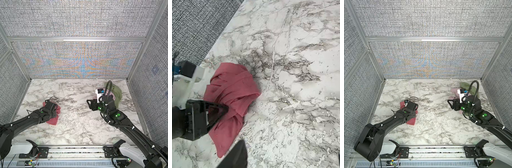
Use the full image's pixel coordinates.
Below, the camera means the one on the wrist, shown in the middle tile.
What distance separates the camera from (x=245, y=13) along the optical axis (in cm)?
71.5

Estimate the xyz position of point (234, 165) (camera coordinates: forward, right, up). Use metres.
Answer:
(0.084, -0.008, -0.034)

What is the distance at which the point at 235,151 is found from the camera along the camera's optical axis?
9.2 cm

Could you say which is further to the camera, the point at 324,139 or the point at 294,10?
the point at 294,10

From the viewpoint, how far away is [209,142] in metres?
0.504

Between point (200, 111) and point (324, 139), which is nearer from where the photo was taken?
point (324, 139)

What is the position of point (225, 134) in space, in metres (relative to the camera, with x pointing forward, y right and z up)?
(0.439, -0.067, -0.110)

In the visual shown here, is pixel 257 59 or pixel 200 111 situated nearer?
pixel 200 111

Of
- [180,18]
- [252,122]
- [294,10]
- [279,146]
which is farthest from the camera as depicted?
[180,18]

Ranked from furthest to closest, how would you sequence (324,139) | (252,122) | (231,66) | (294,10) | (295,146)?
(294,10) > (231,66) > (252,122) > (295,146) > (324,139)

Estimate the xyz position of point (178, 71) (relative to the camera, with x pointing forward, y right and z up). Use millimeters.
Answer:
(381, -154, 28)

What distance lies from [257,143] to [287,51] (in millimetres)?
241

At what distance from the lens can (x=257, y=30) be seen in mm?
608

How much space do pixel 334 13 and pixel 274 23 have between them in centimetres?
22.5

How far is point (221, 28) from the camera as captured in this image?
2.713 ft

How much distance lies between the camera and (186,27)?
73.9cm

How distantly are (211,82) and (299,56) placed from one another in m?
0.251

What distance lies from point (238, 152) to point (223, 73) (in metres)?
0.397

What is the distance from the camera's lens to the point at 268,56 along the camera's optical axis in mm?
505

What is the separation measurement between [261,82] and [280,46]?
0.402 feet

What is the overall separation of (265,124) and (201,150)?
0.675 feet

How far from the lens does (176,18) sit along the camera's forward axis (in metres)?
0.710

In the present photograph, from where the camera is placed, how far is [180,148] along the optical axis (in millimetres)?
570
